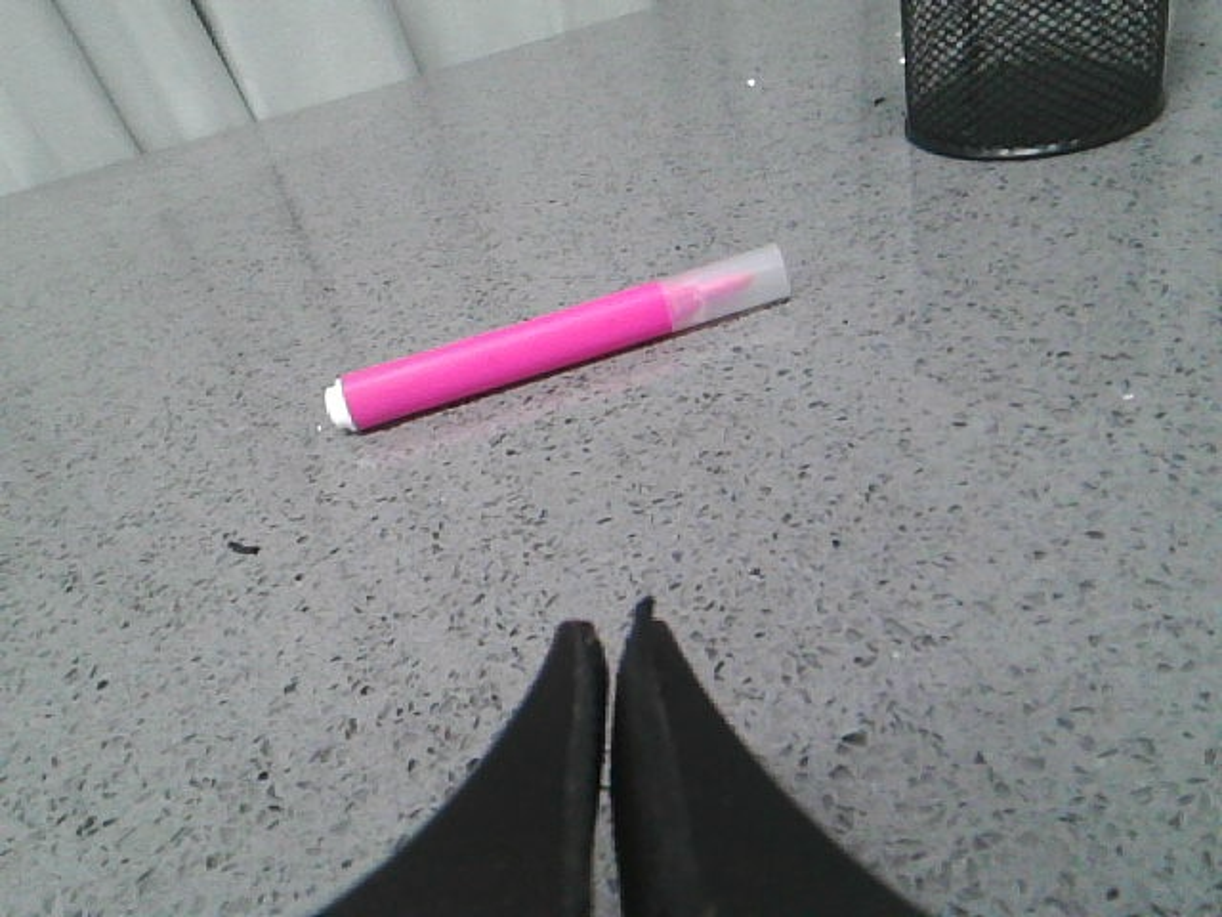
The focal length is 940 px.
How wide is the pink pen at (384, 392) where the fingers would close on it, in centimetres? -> 1.5
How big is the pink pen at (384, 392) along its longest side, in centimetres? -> 13.3
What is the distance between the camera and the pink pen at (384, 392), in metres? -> 0.255
